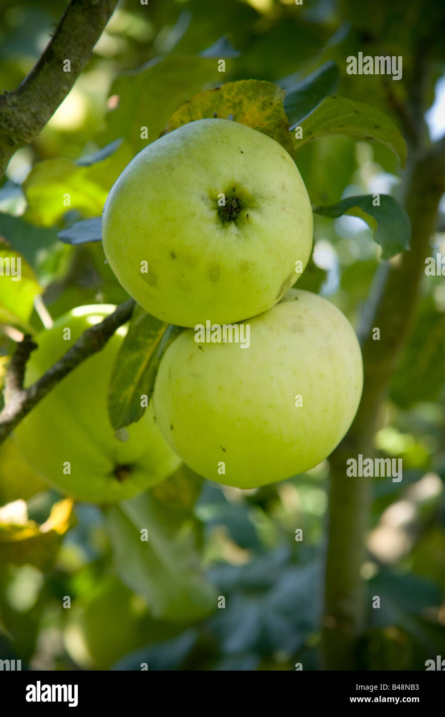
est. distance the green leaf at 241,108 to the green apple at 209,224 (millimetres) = 65
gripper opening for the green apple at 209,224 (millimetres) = 78
